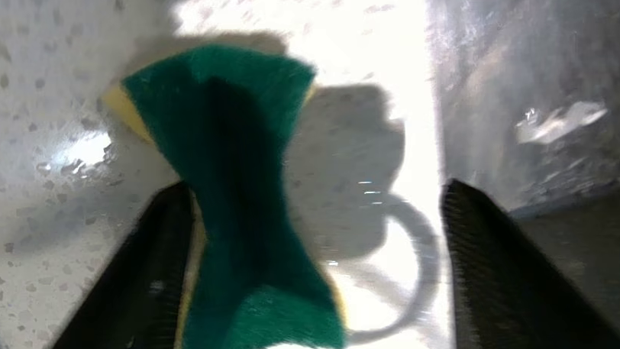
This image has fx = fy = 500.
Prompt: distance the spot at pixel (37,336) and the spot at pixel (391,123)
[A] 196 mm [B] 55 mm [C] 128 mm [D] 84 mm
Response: [C] 128 mm

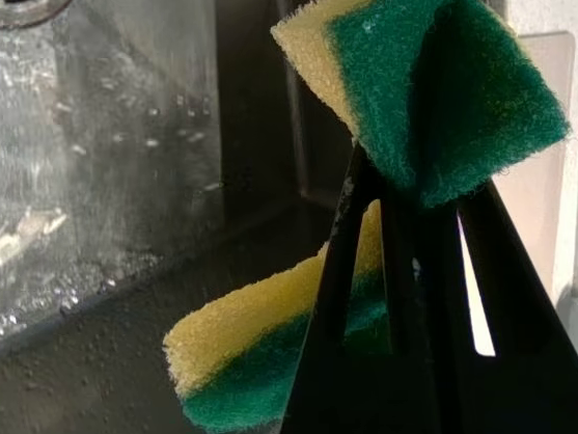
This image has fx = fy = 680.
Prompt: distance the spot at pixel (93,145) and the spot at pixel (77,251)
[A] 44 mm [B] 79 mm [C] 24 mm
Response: [B] 79 mm

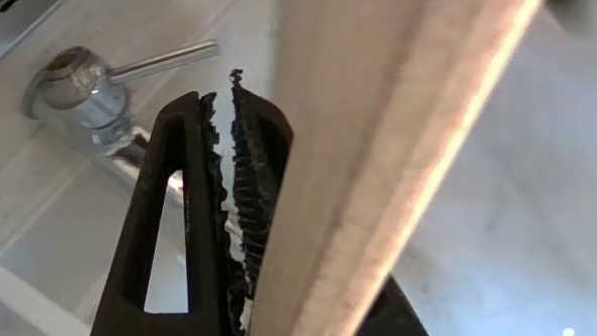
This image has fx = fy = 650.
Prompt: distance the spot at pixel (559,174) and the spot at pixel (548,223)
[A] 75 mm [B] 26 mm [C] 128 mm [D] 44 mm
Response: [D] 44 mm

